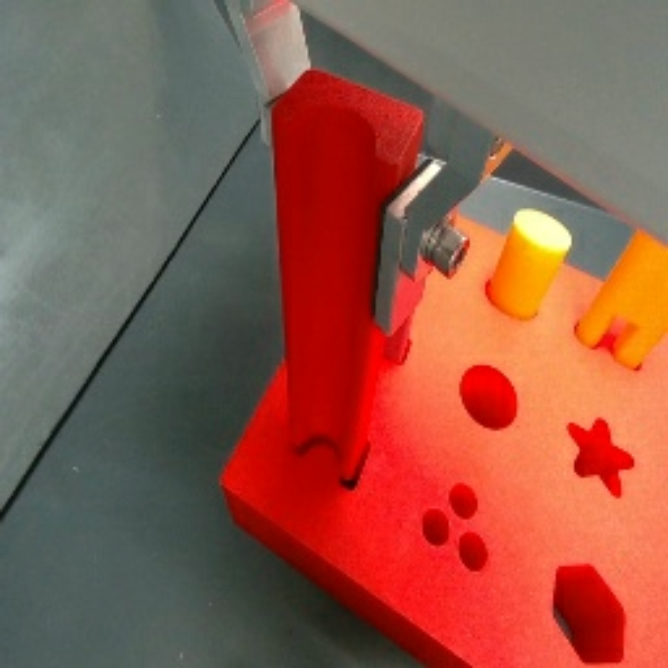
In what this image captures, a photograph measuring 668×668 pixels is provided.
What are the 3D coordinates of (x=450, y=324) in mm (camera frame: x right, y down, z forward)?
(84, -5, 277)

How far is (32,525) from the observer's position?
10.00 inches

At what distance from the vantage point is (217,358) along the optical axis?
31.7cm

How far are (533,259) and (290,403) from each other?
166mm

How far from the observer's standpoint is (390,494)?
0.724 ft

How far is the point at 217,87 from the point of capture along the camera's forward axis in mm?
431

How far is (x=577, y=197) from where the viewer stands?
0.420 metres

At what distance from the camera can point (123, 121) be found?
352 mm

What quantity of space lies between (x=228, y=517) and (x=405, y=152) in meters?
0.212

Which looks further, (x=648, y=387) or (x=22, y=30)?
(x=22, y=30)

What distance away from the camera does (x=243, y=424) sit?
29.2cm

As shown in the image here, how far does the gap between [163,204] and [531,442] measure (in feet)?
1.062

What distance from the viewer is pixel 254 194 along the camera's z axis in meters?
0.410

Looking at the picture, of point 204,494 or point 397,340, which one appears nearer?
point 397,340

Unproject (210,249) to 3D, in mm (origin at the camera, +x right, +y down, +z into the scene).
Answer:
(-106, -58, 372)

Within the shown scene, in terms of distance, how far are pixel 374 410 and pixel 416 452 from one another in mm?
30

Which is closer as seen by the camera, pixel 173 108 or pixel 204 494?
pixel 204 494
